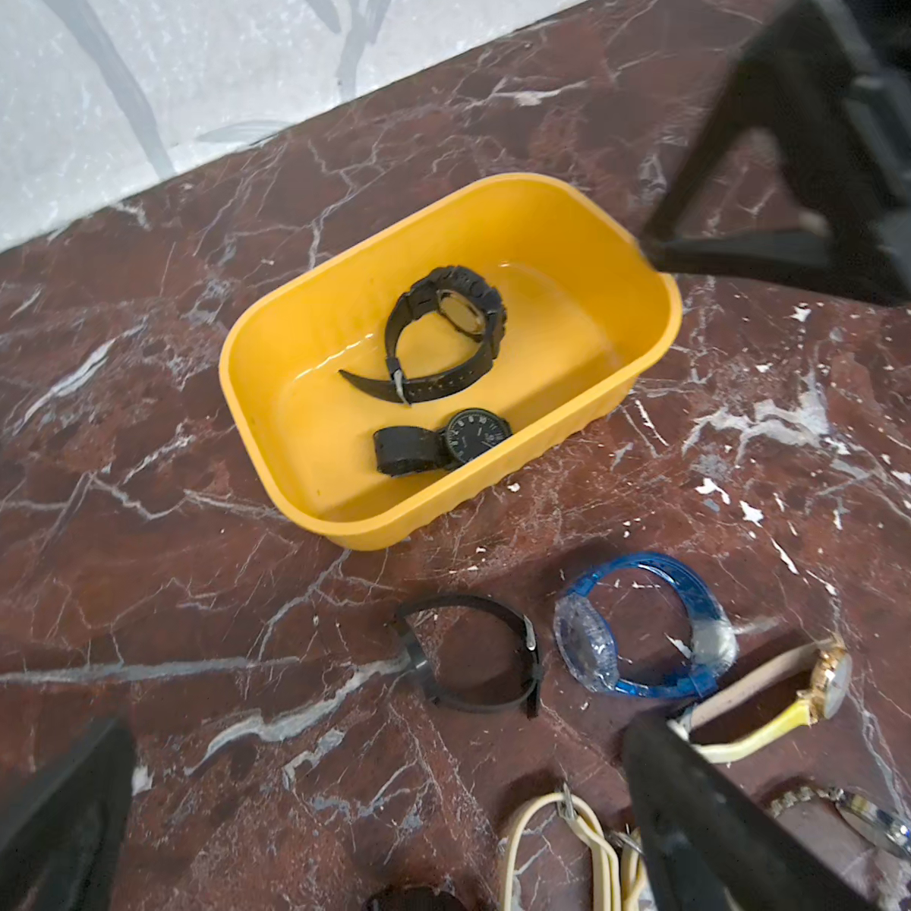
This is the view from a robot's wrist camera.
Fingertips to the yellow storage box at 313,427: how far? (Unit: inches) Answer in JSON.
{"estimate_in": 10.3}

